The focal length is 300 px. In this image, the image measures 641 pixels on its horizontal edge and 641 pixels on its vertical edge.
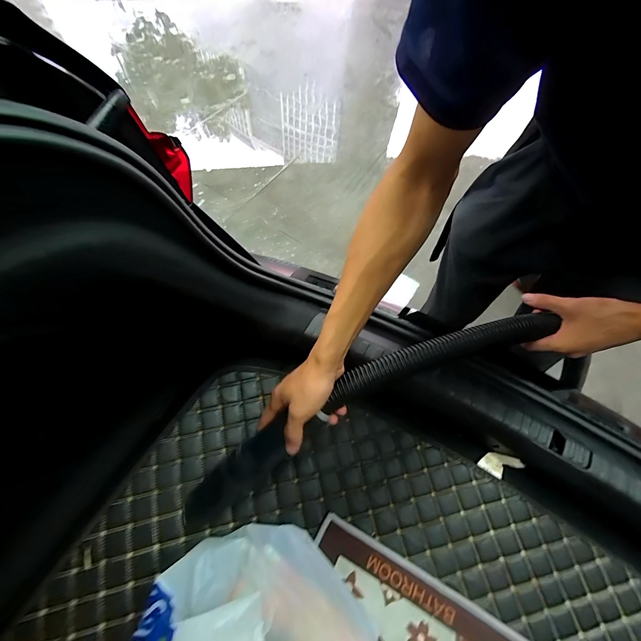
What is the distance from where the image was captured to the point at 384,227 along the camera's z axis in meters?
0.318

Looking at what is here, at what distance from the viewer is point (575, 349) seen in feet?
1.292

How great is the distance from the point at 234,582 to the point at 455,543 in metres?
0.331

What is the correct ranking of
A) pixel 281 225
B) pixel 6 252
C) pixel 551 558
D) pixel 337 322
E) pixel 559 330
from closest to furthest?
pixel 6 252 → pixel 337 322 → pixel 559 330 → pixel 551 558 → pixel 281 225

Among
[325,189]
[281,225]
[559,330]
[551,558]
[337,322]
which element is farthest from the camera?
[325,189]

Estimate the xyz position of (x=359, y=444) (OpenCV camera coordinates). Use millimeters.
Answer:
(68, 214, 514)

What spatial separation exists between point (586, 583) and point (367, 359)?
466mm

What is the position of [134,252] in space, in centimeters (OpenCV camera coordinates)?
(-17.5, -6.4, 28.0)

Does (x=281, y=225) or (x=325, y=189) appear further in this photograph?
(x=325, y=189)

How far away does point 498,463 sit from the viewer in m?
0.513

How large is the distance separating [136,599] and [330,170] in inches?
72.11

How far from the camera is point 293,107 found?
1161 mm

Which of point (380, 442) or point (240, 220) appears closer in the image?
point (380, 442)

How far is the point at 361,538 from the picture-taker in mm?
457

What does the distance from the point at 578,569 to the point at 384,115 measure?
2474 mm

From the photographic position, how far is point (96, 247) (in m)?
0.251

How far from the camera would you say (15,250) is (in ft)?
0.714

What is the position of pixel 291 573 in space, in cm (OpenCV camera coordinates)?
(-3.8, 33.5, 39.3)

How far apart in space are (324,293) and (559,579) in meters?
0.567

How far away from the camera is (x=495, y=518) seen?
47.5cm

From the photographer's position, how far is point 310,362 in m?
0.359

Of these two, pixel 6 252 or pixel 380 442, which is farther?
pixel 380 442

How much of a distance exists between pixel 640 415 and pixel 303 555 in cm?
159.1
